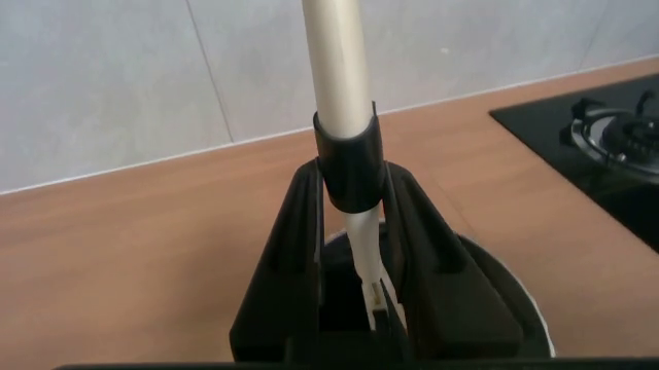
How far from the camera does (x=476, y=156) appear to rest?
583mm

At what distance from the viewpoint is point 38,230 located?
19.27 inches

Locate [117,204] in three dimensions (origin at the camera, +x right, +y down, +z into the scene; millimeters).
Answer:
(-337, 24, 527)

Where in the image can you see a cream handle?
[336, 61]

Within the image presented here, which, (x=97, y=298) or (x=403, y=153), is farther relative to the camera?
(x=403, y=153)

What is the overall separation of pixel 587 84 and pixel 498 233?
0.547 meters

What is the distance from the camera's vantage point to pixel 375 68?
25.11 inches

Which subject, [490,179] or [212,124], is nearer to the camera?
[490,179]

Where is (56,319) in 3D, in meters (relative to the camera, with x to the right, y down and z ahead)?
(-0.319, 0.153, 0.382)

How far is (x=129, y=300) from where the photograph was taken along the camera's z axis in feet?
1.302

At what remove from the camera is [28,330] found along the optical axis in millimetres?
375

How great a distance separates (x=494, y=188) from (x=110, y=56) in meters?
0.639

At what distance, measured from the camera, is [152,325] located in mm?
373

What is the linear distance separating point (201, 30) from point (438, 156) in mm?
446

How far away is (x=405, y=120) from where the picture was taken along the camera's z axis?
682 mm

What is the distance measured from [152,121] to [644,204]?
803 millimetres

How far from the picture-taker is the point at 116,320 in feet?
1.243

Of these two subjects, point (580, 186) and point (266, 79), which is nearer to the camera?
point (580, 186)
